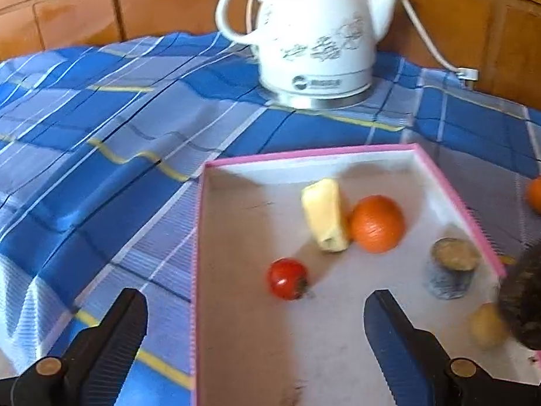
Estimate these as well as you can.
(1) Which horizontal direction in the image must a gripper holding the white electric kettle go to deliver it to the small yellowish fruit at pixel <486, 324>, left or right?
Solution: right
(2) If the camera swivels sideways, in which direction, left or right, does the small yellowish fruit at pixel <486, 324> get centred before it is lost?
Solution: right
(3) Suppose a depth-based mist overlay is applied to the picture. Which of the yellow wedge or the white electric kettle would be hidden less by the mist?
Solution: the yellow wedge
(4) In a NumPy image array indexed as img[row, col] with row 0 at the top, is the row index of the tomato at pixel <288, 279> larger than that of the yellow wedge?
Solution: yes
